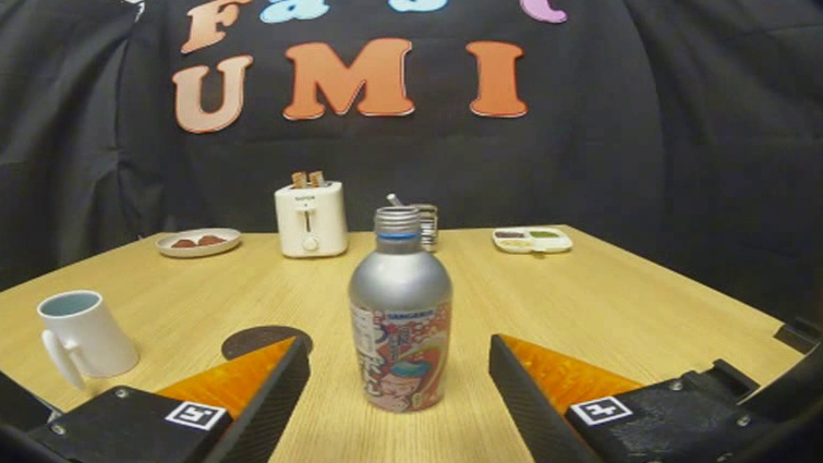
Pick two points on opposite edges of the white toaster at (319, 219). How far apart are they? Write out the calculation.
Actual size ≈ 11.2 cm
Edge pixels: (277, 224), (345, 216)
Apparent size = sqrt((345 - 277)^2 + (224 - 216)^2) = 68 px
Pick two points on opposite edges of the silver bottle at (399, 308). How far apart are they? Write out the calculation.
Actual size ≈ 4.8 cm
Edge pixels: (349, 308), (450, 308)
Apparent size = 450 - 349 = 101 px
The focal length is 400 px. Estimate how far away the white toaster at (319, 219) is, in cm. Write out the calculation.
Distance from the camera = focal length * actual size / apparent size = 400 * 11.2 / 68 = 65.9 cm
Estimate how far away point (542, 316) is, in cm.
34.1
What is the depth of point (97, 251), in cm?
104.9
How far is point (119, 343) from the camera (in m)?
0.22
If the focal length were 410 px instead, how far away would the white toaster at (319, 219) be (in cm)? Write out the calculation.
Distance from the camera = focal length * actual size / apparent size = 410 * 11.2 / 68 = 67.5 cm
